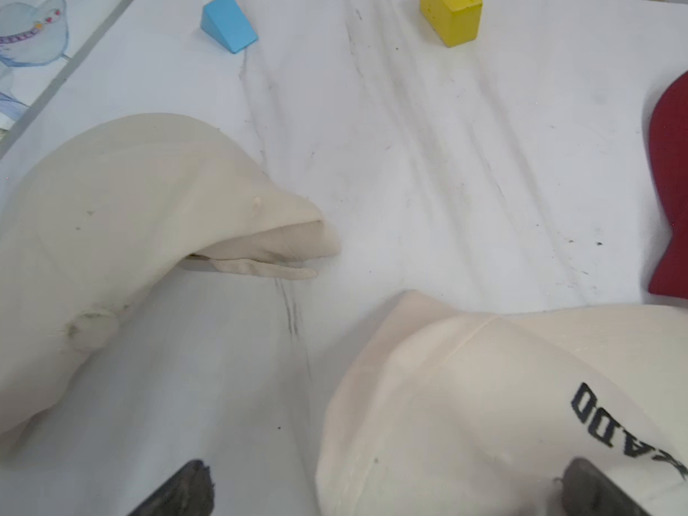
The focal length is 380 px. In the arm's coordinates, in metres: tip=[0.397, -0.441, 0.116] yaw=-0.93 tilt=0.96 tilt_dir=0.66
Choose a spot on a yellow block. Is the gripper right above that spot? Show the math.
Yellow block: pixel (452, 6)
Spot straight below the gripper: (394, 485)
Offset right in the picture ≈ 0.051 m
Offset up in the picture ≈ 0.325 m
Picture right, in the arm's axes = (cos(yaw), sin(yaw)) = (cos(-0.93), sin(-0.93)) = (0.598, -0.802)
Picture up, in the arm's axes = (-sin(yaw), cos(yaw)) = (0.802, 0.598)
Move = offset right × picture right + offset up × picture up = 0.051 × (0.598, -0.802) + 0.325 × (0.802, 0.598) = (0.291, 0.153) m
New position = tip + move = (0.397, -0.441) + (0.291, 0.153) = (0.688, -0.288) m
Length of the move = √(0.291² + 0.153²) = 0.329 m
Lined up (within 0.02 m)? 0.329 ≥ 0.02, so no
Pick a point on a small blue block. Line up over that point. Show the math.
Small blue block: pixel (225, 22)
Spot straight below the gripper: (394, 485)
Offset right in the picture ≈ -0.142 m
Offset up in the picture ≈ 0.325 m
Picture right, in the arm's axes = (cos(yaw), sin(yaw)) = (cos(-0.93), sin(-0.93)) = (0.598, -0.802)
Picture up, in the arm's axes = (-sin(yaw), cos(yaw)) = (0.802, 0.598)
Move = offset right × picture right + offset up × picture up = -0.142 × (0.598, -0.802) + 0.325 × (0.802, 0.598) = (0.176, 0.308) m
New position = tip + move = (0.397, -0.441) + (0.176, 0.308) = (0.573, -0.133) m
Length of the move = √(0.176² + 0.308²) = 0.355 m
Lined up already (within 0.02 m)? 0.355 ≥ 0.02, so no
